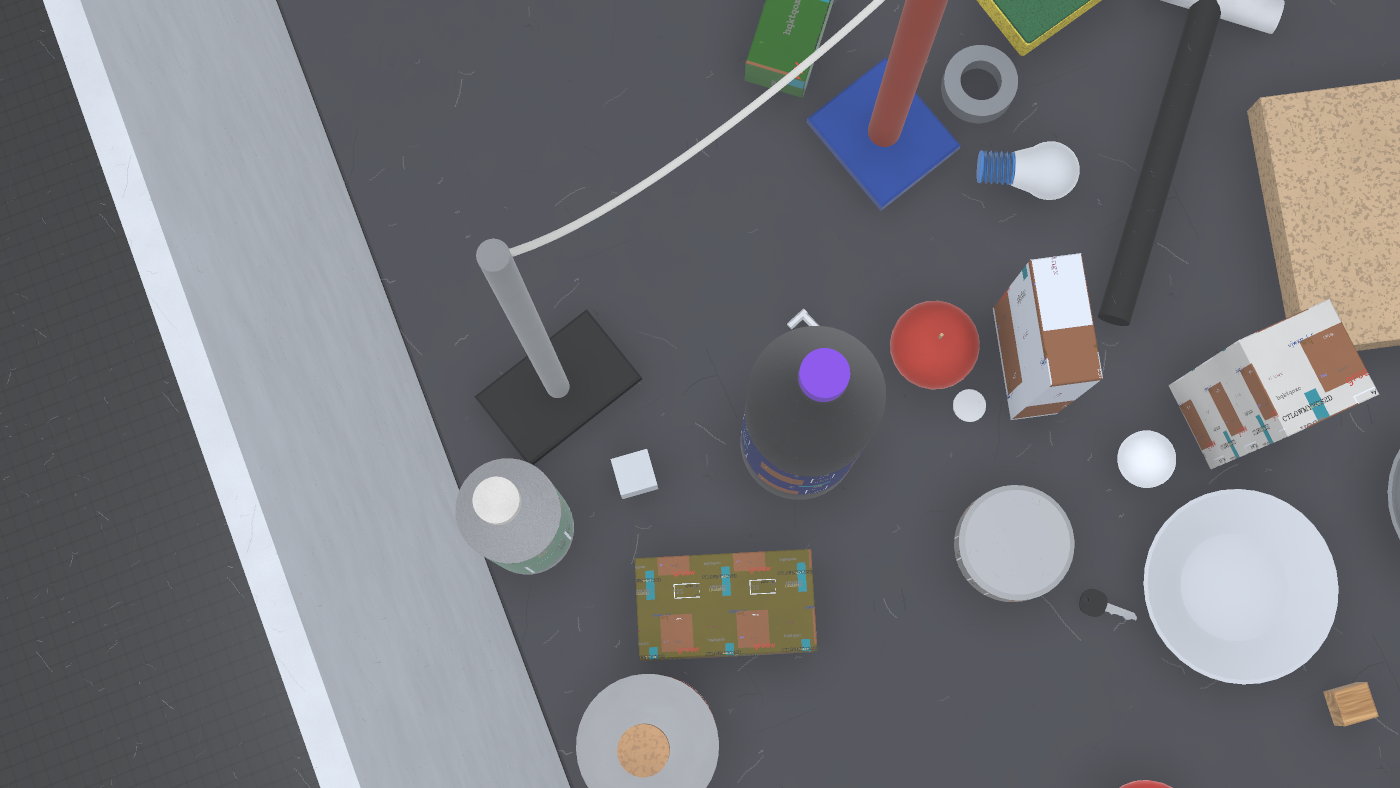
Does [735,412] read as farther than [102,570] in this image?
No

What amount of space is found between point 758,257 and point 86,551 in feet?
3.767

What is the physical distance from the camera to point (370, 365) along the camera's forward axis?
178.3cm

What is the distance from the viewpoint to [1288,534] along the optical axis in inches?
53.54

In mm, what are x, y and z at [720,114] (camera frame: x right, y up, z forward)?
(16, 219, 1426)

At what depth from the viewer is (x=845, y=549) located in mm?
1372

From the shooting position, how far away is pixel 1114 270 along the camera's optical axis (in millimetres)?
1386

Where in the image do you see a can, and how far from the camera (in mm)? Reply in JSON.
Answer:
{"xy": [1014, 543], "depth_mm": 1337}

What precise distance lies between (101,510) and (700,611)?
116.4cm

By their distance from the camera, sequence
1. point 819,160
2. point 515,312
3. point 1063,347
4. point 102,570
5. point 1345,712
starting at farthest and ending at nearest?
point 102,570 > point 819,160 > point 1345,712 > point 1063,347 > point 515,312

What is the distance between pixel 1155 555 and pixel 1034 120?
350 mm

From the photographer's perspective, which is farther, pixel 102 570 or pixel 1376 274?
pixel 102 570

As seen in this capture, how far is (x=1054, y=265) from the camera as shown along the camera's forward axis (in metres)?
1.237

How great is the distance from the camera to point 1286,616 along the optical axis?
4.453 feet

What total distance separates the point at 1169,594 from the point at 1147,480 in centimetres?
8.8

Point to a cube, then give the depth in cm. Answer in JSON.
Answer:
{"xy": [634, 474], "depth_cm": 135.3}

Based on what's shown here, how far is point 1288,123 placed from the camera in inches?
54.58

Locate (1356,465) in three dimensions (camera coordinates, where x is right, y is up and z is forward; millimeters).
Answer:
(497, -54, 1381)

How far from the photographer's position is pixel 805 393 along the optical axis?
1089 millimetres
